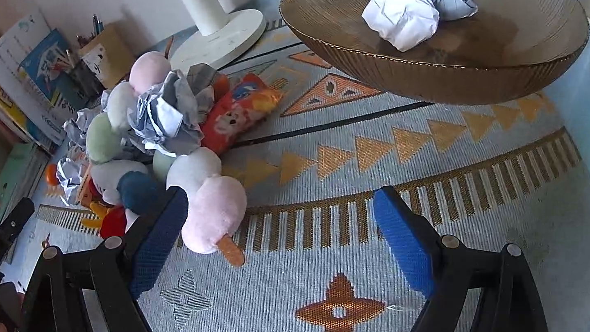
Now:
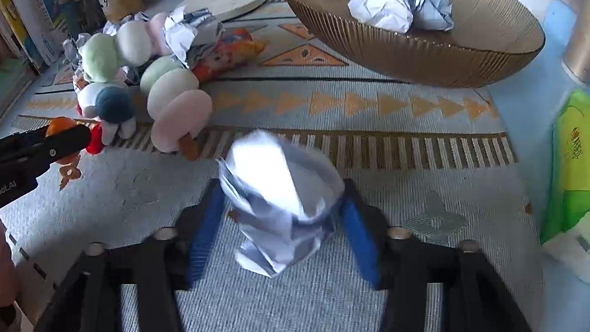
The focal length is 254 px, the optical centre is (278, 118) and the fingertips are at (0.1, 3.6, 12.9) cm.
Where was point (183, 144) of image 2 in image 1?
[223, 247]
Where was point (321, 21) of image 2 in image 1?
[341, 57]
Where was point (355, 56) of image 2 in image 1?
[390, 89]
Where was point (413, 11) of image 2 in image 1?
[435, 5]
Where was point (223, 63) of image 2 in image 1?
[240, 125]
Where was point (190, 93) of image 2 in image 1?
[215, 182]
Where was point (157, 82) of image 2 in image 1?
[173, 168]
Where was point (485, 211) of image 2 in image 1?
[561, 230]
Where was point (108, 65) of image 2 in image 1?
[111, 150]
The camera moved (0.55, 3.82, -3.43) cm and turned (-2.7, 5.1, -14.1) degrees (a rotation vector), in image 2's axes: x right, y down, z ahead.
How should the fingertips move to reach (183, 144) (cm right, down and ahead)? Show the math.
In image 1: (223, 247)
Lens distortion: too large to triangulate
Depth by eye ≈ 16.1 cm
Right of the camera ≈ -6.4 cm
Down from the camera ≈ 1.8 cm
Offset = (right, down, depth) − fingertips = (-6.4, 1.8, 16.1) − (0.1, 3.6, 12.9) = (-6.5, -1.8, 3.2) cm
Between the fingers? no
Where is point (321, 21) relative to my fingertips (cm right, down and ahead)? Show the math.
In image 1: (341, 57)
Lens distortion: too large to triangulate
Depth by eye ≈ 15.7 cm
Right of the camera ≈ 2.8 cm
Down from the camera ≈ -6.4 cm
Offset = (right, down, depth) − fingertips = (2.8, -6.4, 15.7) − (0.1, 3.6, 12.9) = (2.7, -10.0, 2.8) cm
Between the fingers? no
